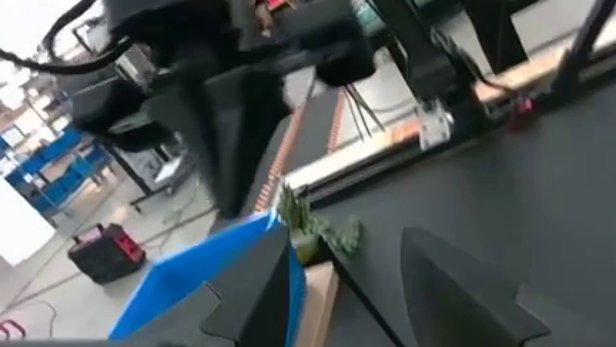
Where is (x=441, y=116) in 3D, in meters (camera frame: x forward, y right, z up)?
(0.767, 0.221, 0.095)

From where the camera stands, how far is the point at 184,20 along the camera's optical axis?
0.783 ft

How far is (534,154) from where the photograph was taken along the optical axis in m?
0.605

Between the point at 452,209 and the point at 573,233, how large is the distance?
163 millimetres

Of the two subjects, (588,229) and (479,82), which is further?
(479,82)

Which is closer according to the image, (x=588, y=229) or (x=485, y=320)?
(x=485, y=320)

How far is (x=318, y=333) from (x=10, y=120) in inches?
218.64

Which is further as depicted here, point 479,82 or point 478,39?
point 478,39

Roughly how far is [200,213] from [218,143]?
3415 mm

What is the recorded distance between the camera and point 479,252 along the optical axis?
0.528m

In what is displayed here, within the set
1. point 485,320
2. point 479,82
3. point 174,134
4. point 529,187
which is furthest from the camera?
point 479,82

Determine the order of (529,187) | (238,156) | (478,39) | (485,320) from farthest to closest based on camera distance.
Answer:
(478,39) > (529,187) > (238,156) > (485,320)

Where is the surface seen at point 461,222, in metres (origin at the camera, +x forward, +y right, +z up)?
(0.586, 0.194, -0.061)

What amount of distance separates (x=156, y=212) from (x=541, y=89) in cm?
396.0

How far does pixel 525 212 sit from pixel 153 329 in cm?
54.8

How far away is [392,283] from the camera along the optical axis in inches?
22.44

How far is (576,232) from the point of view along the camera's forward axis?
472mm

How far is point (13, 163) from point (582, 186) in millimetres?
5602

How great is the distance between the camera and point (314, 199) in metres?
0.844

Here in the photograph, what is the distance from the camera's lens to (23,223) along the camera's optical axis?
4940mm

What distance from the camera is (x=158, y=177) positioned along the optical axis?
452.5 cm

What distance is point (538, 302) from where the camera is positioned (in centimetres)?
6.9

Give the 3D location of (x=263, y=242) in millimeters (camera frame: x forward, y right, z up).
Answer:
(93, -9, -14)
